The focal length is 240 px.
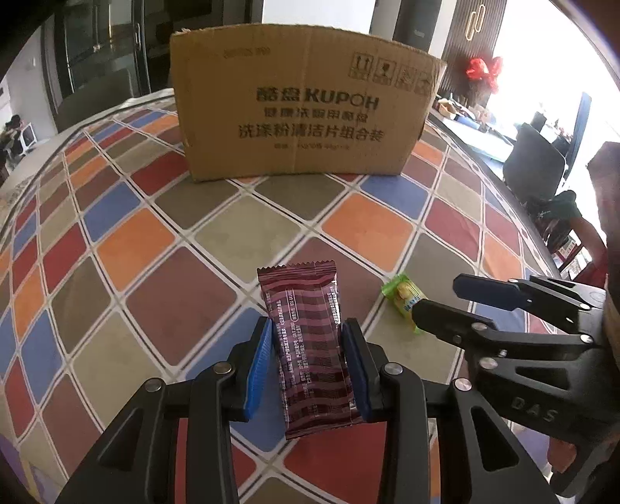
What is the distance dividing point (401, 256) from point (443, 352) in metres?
0.085

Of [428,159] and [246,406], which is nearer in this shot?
[246,406]

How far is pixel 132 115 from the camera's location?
344 mm

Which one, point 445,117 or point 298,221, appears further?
point 445,117

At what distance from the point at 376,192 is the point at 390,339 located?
150 mm

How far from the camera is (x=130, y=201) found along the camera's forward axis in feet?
0.638

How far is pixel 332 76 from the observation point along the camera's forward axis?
0.143 metres

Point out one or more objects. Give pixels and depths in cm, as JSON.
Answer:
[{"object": "maroon wafer packet", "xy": [310, 349], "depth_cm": 11.5}]

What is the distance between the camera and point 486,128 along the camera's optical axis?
1.758m

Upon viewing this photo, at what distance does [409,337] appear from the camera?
0.149 metres

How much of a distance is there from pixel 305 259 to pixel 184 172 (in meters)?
0.171

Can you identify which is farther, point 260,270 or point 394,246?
point 394,246

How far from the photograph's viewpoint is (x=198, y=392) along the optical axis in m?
0.063

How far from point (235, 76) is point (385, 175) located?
7.58 inches

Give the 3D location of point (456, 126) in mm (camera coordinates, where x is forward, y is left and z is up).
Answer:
(1699, -1453, 1338)

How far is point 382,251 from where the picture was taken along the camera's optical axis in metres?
0.188

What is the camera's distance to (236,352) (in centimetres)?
9.4

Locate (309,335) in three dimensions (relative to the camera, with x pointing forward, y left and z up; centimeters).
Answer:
(11.9, -0.1, -3.7)
